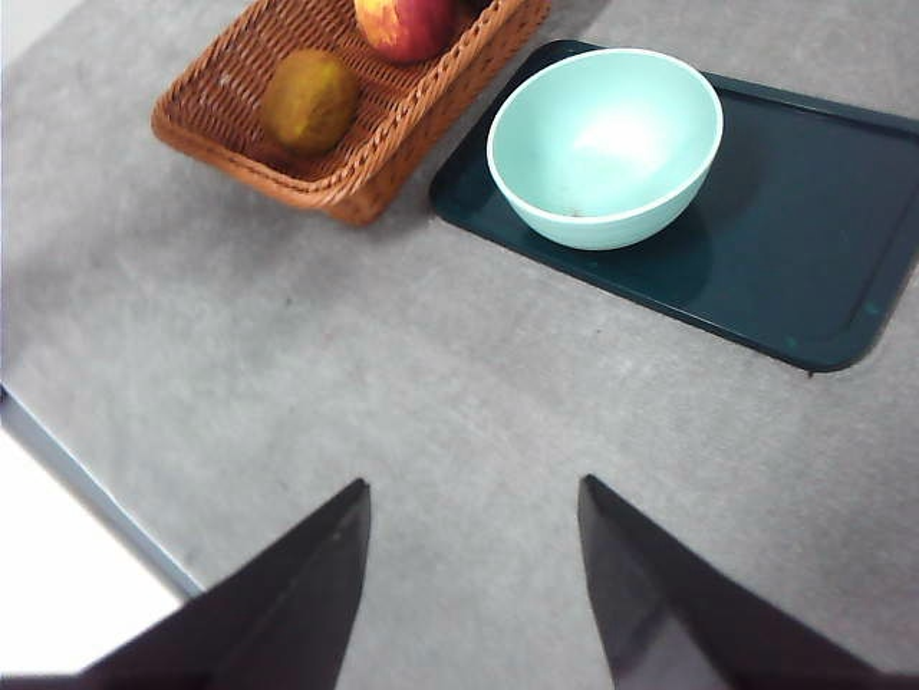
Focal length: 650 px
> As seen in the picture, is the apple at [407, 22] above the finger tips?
yep
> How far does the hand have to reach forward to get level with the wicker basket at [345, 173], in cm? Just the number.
27.2
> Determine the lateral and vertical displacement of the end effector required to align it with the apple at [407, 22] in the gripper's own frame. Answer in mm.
left by 43 and up by 114
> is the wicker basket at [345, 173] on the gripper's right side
nope
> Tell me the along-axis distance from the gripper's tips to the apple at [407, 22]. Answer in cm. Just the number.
37.6
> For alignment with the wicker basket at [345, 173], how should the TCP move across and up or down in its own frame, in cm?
left by 7.1 and up by 2.9
